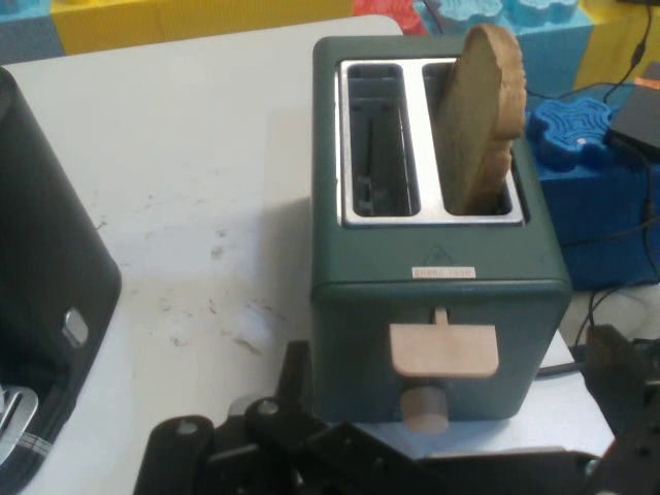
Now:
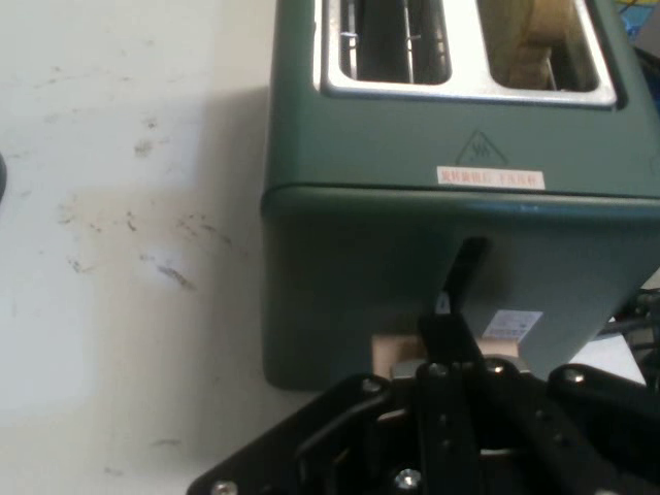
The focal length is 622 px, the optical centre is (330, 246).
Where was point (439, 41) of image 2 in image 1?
[414, 189]
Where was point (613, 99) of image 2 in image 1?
[520, 218]
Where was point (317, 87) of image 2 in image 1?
[339, 222]
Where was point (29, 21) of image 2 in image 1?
[127, 162]
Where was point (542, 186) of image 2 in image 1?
[474, 275]
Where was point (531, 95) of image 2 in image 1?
[469, 219]
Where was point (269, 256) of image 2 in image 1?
[316, 326]
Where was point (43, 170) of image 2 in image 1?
[147, 273]
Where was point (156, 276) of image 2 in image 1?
[232, 346]
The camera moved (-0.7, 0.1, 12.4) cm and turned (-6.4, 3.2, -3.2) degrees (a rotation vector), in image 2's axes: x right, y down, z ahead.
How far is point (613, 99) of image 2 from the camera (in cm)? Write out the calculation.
Match in image 1: (520, 218)
Lens distortion: small
Without the rotation = (520, 218) rotated by (6.4, -3.2, 3.2) degrees = (488, 158)
Disparity in x = 488 - 613 = -125 px
Pixels from centre = 488 - 330 = 158 px
Depth = (focal length × move right - pixels from centre × move ahead) / disparity = (622 × (-0.7) - 158 × 12.4) / (-125) = (-435.4 - 1959.2) / (-125) = -2394.6 / (-125) = 19.2 cm
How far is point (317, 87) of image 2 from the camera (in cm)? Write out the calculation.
Match in image 1: (339, 222)
Lens distortion: small
Without the rotation = (339, 222) rotated by (6.4, -3.2, 3.2) degrees = (307, 151)
Disparity in y = 151 - 87 = 64 px
Pixels from centre = 151 - 246 = -95 px
Depth = (focal length × move down - pixels from centre × move ahead) / disparity = (622 × 0.1 - (-95) × 12.4) / 64 = (62.2 - (-1178)) / 64 = 1240.2 / 64 = 19.4 cm
